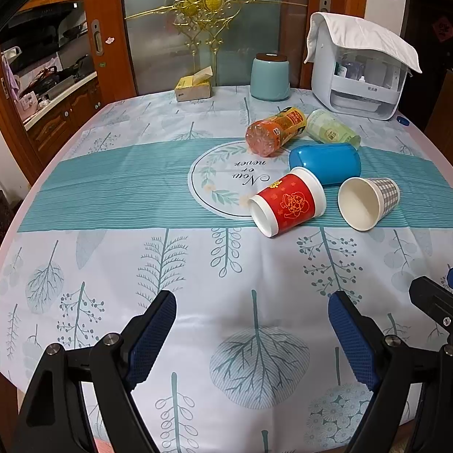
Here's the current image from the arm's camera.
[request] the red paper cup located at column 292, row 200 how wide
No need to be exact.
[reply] It measures about 2 in.
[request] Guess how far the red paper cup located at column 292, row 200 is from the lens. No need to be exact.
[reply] About 10 in.
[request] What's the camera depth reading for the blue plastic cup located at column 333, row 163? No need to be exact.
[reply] That's 12 in.
